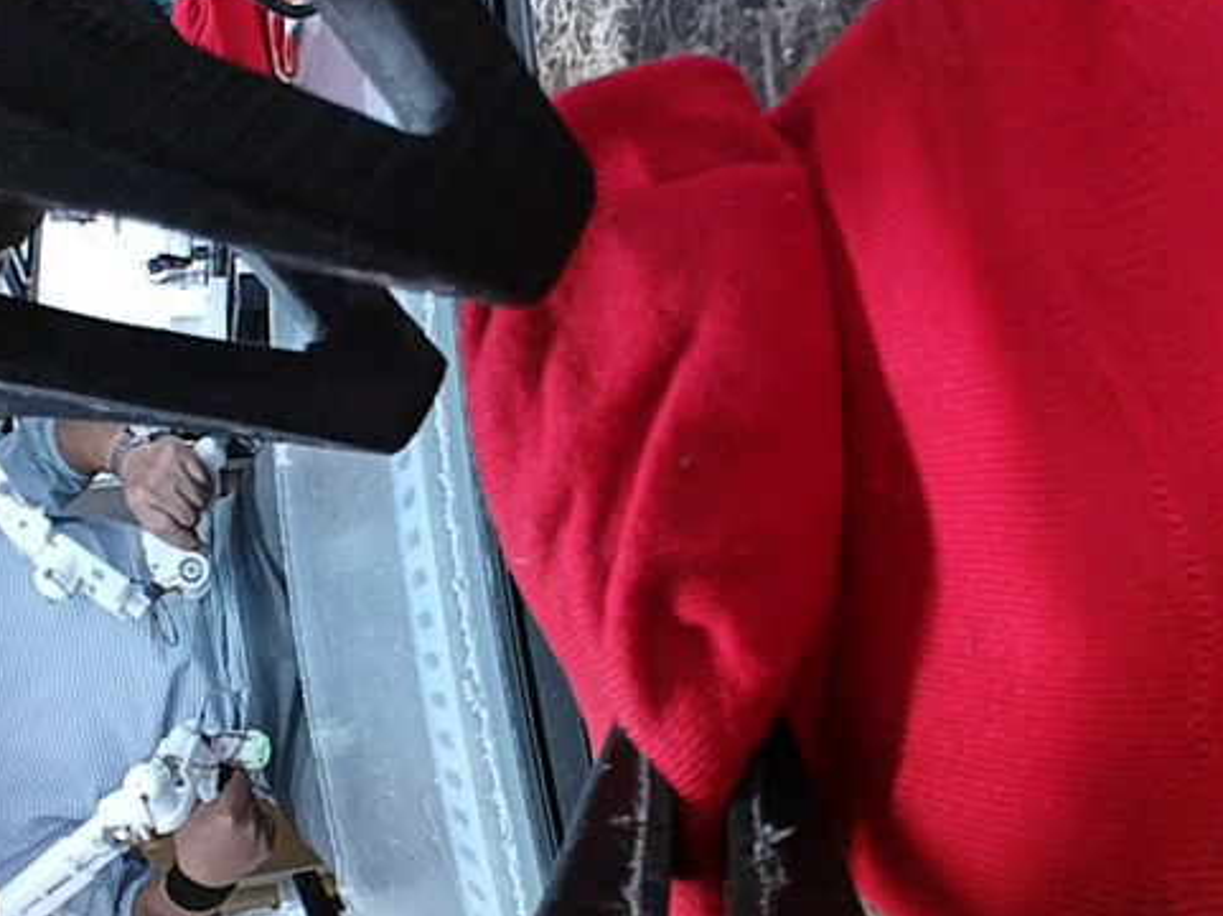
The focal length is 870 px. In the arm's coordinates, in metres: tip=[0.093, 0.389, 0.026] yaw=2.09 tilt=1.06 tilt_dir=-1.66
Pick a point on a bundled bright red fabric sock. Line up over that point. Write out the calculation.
Bundled bright red fabric sock: pixel (970, 413)
Where the gripper would land: (797, 739)
Offset right in the picture ≈ 0.021 m
Offset up in the picture ≈ 0.034 m
Picture right, in the arm's axes = (cos(yaw), sin(yaw)) = (cos(2.09), sin(2.09)) = (-0.496, 0.868)
Picture up, in the arm's axes = (-sin(yaw), cos(yaw)) = (-0.868, -0.496)
Move = offset right × picture right + offset up × picture up = 0.021 × (-0.496, 0.868) + 0.034 × (-0.868, -0.496) = (-0.040, 0.001) m
Goal = tip + move = (0.093, 0.389) + (-0.040, 0.001) = (0.053, 0.390) m
Length of the move = √((-0.040)² + 0.001²) = 0.040 m
Lined up already (within 0.02 m)? 0.040 ≥ 0.02, so no
